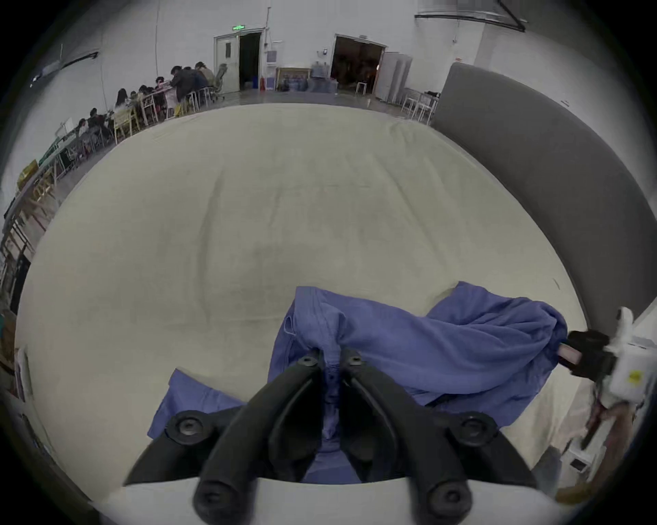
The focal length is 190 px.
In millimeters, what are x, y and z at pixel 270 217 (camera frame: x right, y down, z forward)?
(-84, -65, 268)

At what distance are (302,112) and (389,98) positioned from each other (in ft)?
20.096

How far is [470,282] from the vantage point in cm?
25.1

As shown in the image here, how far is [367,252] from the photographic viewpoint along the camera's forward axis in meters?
0.254

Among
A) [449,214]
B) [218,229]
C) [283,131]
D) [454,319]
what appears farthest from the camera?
[283,131]

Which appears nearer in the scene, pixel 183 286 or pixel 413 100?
pixel 183 286

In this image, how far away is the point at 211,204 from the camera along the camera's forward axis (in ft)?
0.891

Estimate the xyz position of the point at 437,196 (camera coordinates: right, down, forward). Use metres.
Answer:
(0.244, -0.150, 0.377)

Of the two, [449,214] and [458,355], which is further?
[449,214]

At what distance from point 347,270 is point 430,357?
0.441 feet

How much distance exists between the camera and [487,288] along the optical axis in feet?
0.820

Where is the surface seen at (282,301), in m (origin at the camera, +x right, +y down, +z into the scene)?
(-0.049, 0.041, 0.200)

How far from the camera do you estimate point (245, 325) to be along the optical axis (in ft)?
0.590

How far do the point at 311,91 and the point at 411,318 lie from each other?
621.2 cm

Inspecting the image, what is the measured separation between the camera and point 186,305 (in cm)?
17.8

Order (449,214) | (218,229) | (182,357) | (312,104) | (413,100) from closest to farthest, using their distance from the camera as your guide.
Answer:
1. (182,357)
2. (218,229)
3. (449,214)
4. (312,104)
5. (413,100)

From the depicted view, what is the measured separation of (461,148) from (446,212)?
0.773 meters

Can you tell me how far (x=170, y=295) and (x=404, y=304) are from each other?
0.921 ft

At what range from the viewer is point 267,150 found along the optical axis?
394mm

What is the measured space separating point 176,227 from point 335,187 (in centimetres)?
27.5

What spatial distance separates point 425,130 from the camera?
31.56 inches

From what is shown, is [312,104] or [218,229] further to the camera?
[312,104]

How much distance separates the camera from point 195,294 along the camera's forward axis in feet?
0.616
